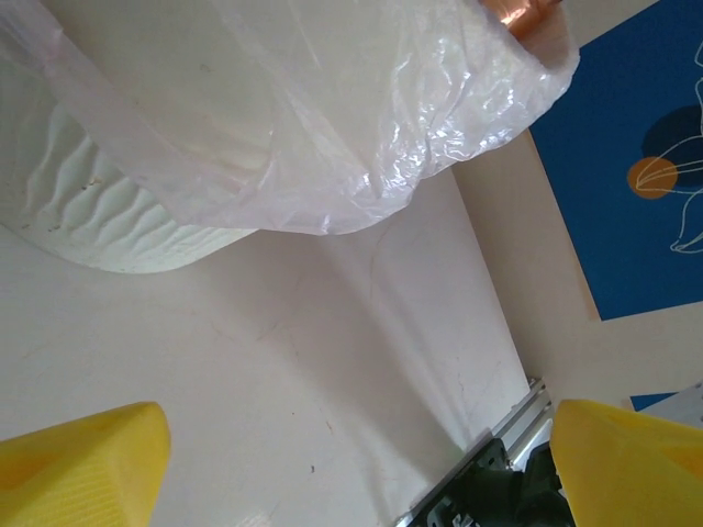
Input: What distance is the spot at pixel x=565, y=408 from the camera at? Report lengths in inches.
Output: About 3.5 in
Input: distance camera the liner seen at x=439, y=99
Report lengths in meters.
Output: About 0.123 m
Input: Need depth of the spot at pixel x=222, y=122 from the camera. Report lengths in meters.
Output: About 0.127 m
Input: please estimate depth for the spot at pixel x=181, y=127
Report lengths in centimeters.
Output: About 13.5 cm
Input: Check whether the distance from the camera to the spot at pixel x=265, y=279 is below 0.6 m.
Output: Yep
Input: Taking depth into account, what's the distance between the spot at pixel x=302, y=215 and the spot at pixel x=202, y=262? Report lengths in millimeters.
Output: About 239 mm
